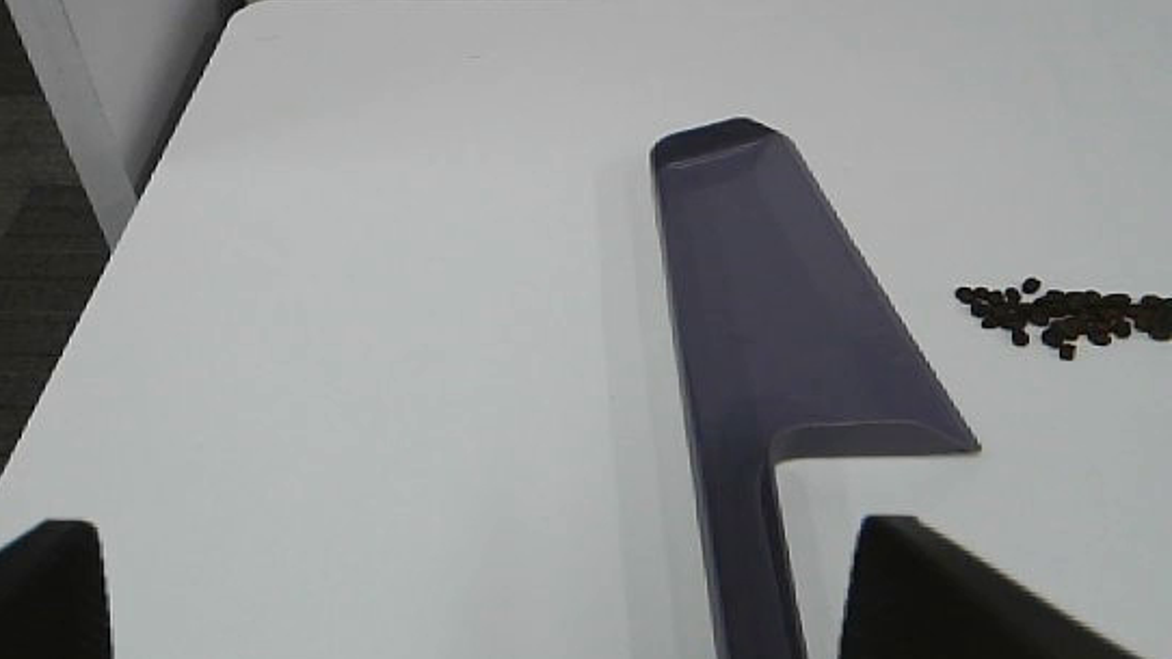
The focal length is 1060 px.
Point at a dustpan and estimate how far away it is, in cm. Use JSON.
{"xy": [794, 307], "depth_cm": 47.7}
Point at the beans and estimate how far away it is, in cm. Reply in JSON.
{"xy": [1071, 318], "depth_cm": 46.5}
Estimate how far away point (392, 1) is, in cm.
67.7
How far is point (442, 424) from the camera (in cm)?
45.0
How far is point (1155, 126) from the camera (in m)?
0.55
